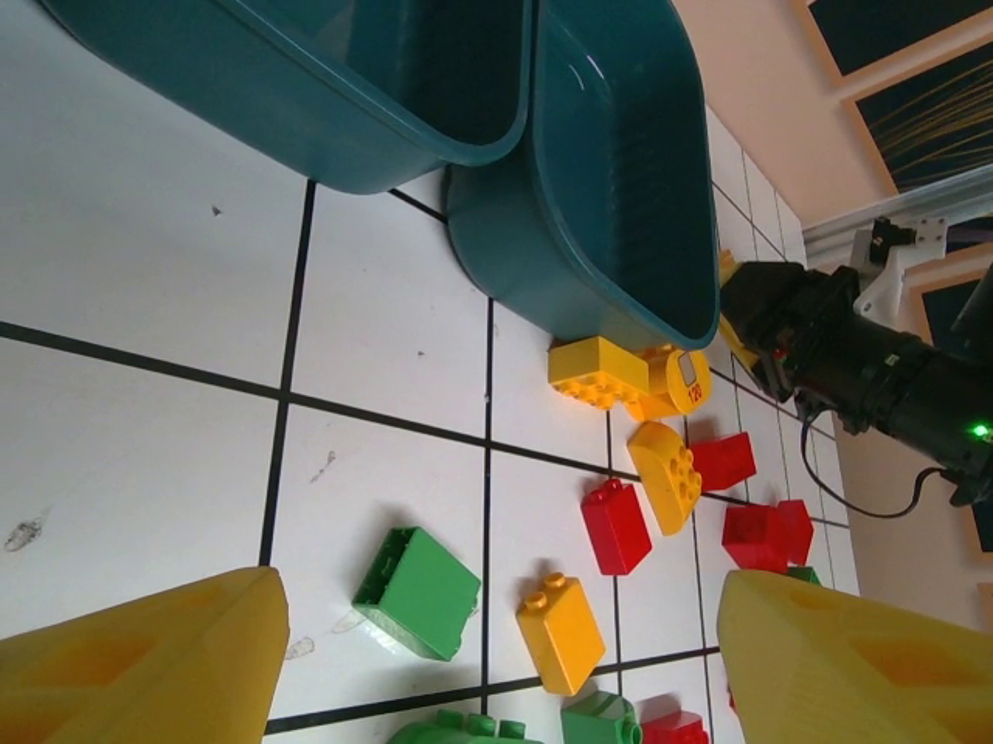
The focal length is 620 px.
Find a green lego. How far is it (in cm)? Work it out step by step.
Location: (416, 592)
Edges: (372, 559), (466, 622)
Size in the image = sqrt((466 - 372)^2 + (622 - 559)^2) = 113 px
True size: about 4.2 cm
Depth = focal length * true size / size in the image = 620 * 4.2 / 113 = 23.0 cm
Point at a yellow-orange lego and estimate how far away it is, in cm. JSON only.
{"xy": [560, 631], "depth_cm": 26.2}
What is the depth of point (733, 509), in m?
0.449
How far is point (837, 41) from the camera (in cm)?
54.1
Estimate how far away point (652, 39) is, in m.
0.396
